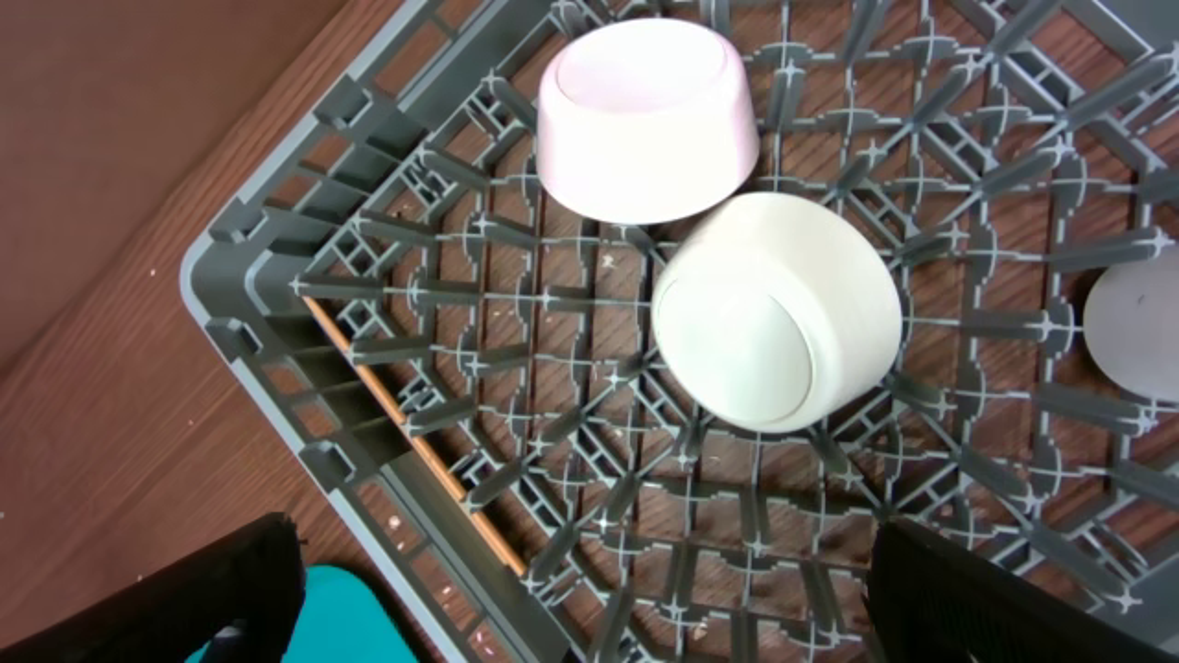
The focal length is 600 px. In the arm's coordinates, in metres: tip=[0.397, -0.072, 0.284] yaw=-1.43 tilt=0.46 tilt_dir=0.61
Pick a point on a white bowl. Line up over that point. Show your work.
White bowl: pixel (776, 302)
Spot straight below the gripper: (677, 388)
Offset right in the picture ≈ 0.043 m
Offset up in the picture ≈ 0.042 m
Picture right, in the arm's axes = (cos(yaw), sin(yaw)) = (cos(-1.43), sin(-1.43)) = (0.140, -0.990)
Picture up, in the arm's axes = (-sin(yaw), cos(yaw)) = (0.990, 0.140)
Move = offset right × picture right + offset up × picture up = 0.043 × (0.140, -0.990) + 0.042 × (0.990, 0.140) = (0.048, -0.037) m
New position = tip + move = (0.397, -0.072) + (0.048, -0.037) = (0.445, -0.109) m
Length of the move = √(0.048² + (-0.037)²) = 0.061 m
Lined up before the move (within 0.02 m)? 0.061 ≥ 0.02, so no
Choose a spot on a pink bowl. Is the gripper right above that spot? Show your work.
Pink bowl: pixel (649, 127)
Spot straight below the gripper: (677, 388)
Offset right in the picture ≈ -0.010 m
Offset up in the picture ≈ 0.120 m
Picture right, in the arm's axes = (cos(yaw), sin(yaw)) = (cos(-1.43), sin(-1.43)) = (0.140, -0.990)
Picture up, in the arm's axes = (-sin(yaw), cos(yaw)) = (0.990, 0.140)
Move = offset right × picture right + offset up × picture up = -0.010 × (0.140, -0.990) + 0.120 × (0.990, 0.140) = (0.117, 0.027) m
New position = tip + move = (0.397, -0.072) + (0.117, 0.027) = (0.514, -0.045) m
Length of the move = √(0.117² + 0.027²) = 0.120 m
Lined up (within 0.02 m)? 0.120 ≥ 0.02, so no
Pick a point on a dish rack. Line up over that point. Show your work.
Dish rack: pixel (603, 527)
Spot straight below the gripper: (677, 388)
Offset right in the picture ≈ -0.052 m
Offset up in the picture ≈ -0.100 m
Picture right, in the arm's axes = (cos(yaw), sin(yaw)) = (cos(-1.43), sin(-1.43)) = (0.140, -0.990)
Picture up, in the arm's axes = (-sin(yaw), cos(yaw)) = (0.990, 0.140)
Move = offset right × picture right + offset up × picture up = -0.052 × (0.140, -0.990) + (-0.100) × (0.990, 0.140) = (-0.106, 0.037) m
New position = tip + move = (0.397, -0.072) + (-0.106, 0.037) = (0.291, -0.035) m
Length of the move = √((-0.106)² + 0.037²) = 0.112 m
Lined up before the move (within 0.02 m)? 0.112 ≥ 0.02, so no
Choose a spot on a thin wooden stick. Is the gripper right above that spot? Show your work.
Thin wooden stick: pixel (489, 533)
Spot straight below the gripper: (677, 388)
Offset right in the picture ≈ -0.124 m
Offset up in the picture ≈ -0.105 m
Picture right, in the arm's axes = (cos(yaw), sin(yaw)) = (cos(-1.43), sin(-1.43)) = (0.140, -0.990)
Picture up, in the arm's axes = (-sin(yaw), cos(yaw)) = (0.990, 0.140)
Move = offset right × picture right + offset up × picture up = -0.124 × (0.140, -0.990) + (-0.105) × (0.990, 0.140) = (-0.121, 0.108) m
New position = tip + move = (0.397, -0.072) + (-0.121, 0.108) = (0.276, 0.036) m
Length of the move = √((-0.121)² + 0.108²) = 0.162 m
Lined up (within 0.02 m)? 0.162 ≥ 0.02, so no
